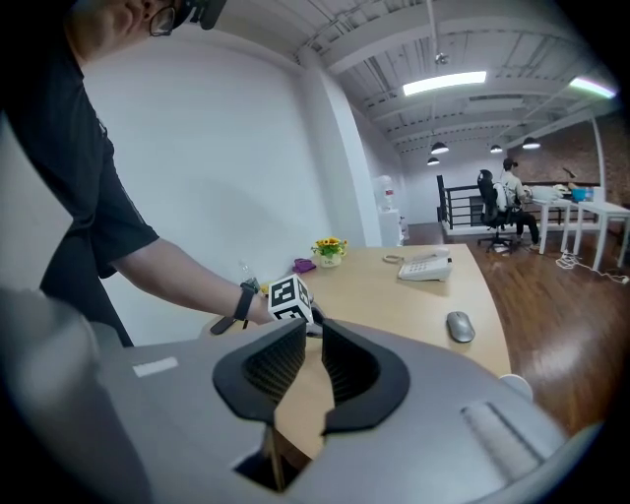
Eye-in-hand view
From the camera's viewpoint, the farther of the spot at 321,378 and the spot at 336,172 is the spot at 336,172.
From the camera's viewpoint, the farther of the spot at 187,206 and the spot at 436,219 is the spot at 436,219.
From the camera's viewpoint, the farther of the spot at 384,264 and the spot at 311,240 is the spot at 311,240.
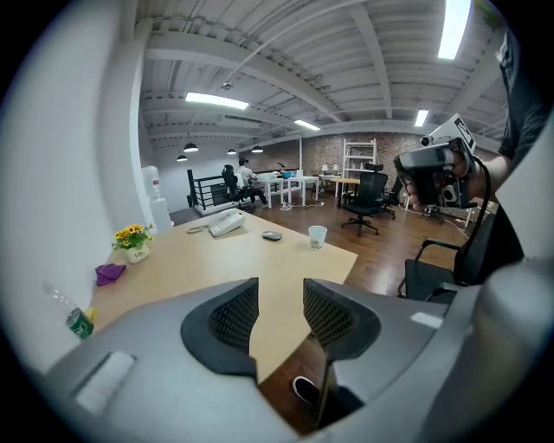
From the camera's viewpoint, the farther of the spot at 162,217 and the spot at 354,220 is the spot at 354,220.
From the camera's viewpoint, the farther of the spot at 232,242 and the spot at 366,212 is the spot at 366,212.
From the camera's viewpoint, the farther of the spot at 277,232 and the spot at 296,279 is the spot at 277,232.
